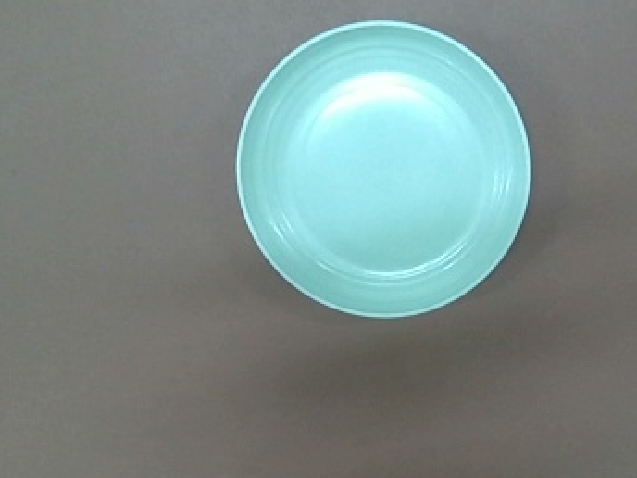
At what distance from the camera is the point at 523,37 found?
19.01 inches

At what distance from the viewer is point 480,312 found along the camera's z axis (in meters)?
0.522

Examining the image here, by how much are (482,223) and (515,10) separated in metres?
0.143

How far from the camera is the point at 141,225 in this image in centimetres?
53.8

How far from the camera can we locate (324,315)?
1.758 feet

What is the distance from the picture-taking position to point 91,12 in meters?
0.513

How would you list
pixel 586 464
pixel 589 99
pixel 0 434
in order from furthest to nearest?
pixel 0 434, pixel 586 464, pixel 589 99

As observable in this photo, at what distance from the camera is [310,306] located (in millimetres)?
536

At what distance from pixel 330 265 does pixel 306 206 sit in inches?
1.77

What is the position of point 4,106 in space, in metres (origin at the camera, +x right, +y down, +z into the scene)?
(-0.214, -0.090, 0.532)

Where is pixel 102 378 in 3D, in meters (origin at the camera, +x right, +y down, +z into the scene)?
(-0.164, 0.108, 0.566)

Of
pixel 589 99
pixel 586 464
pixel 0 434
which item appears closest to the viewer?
pixel 589 99

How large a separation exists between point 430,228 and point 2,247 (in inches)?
12.25

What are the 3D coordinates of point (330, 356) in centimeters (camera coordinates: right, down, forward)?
(1.0, 8.9, 54.2)

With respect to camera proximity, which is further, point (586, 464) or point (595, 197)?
point (586, 464)

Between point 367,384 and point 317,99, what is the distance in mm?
213

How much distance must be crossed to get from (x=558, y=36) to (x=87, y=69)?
0.320 m

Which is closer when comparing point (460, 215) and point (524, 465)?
point (460, 215)

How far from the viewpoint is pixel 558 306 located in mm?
515

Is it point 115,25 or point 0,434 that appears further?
point 0,434

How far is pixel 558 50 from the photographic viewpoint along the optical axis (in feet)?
1.580

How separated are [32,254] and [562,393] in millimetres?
408

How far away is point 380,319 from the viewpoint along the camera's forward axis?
532mm
